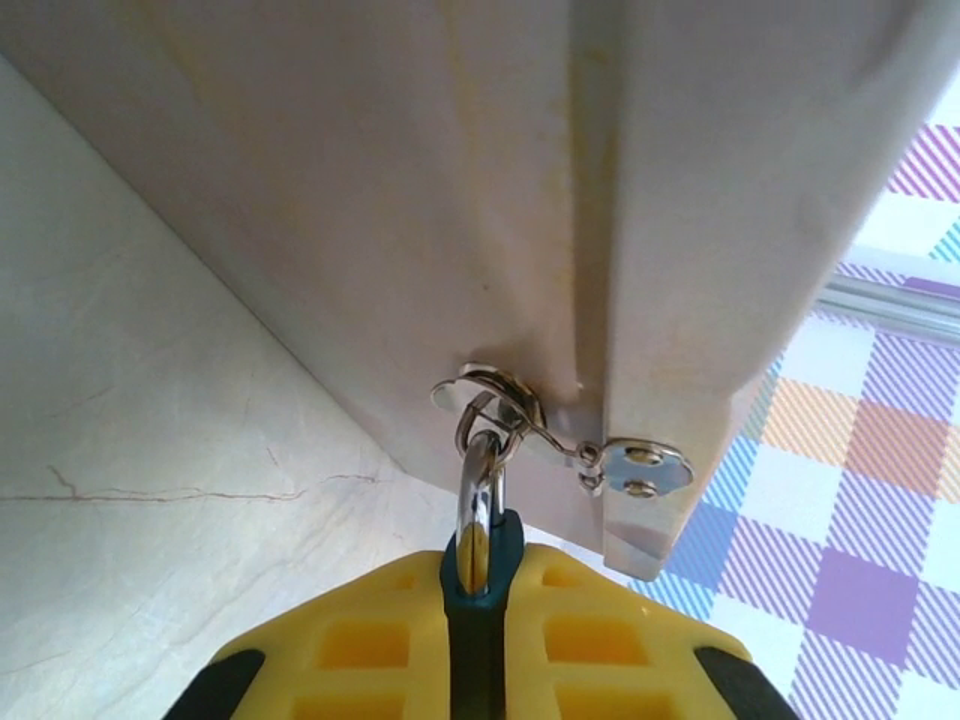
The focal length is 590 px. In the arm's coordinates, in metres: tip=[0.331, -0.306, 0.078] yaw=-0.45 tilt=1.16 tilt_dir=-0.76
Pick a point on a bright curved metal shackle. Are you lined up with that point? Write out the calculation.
Bright curved metal shackle: at (480, 458)
Spot straight below the gripper: (198, 467)
Gap right in the image ≈ 0.009 m
Gap up in the image ≈ 0.021 m
Image right, in the arm's axes = (cos(yaw), sin(yaw)) = (cos(-0.45), sin(-0.45)) = (0.900, -0.435)
Image up, in the arm's axes = (-sin(yaw), cos(yaw)) = (0.435, 0.900)
Move = gap right × image right + gap up × image up = 0.009 × (0.900, -0.435) + 0.021 × (0.435, 0.900) = (0.017, 0.015) m
Target = tip + move = (0.331, -0.306) + (0.017, 0.015) = (0.348, -0.291) m
Distance to move = √(0.017² + 0.015²) = 0.023 m
Lined up (within 0.02 m)? 0.023 ≥ 0.02, so no
